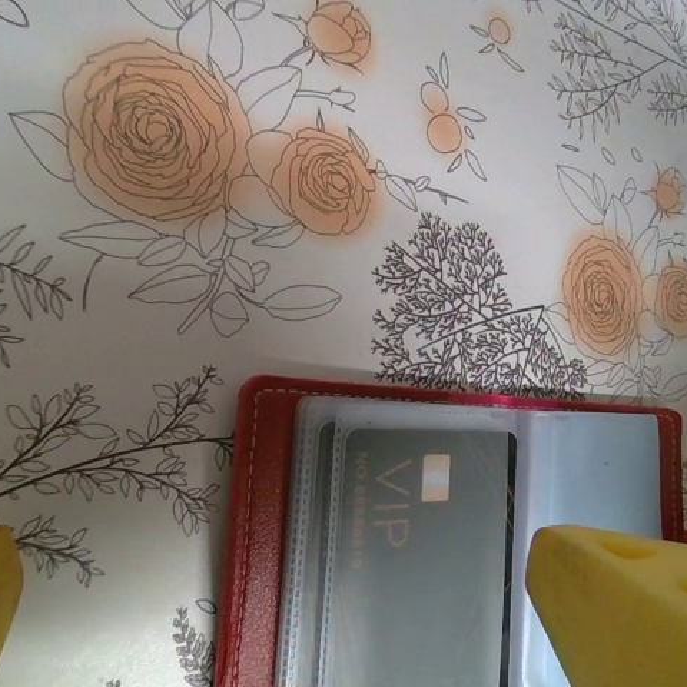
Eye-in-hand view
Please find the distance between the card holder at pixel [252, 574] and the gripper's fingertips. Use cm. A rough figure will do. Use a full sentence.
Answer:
The card holder at pixel [252, 574] sits 3 centimeters from the gripper's fingertips.
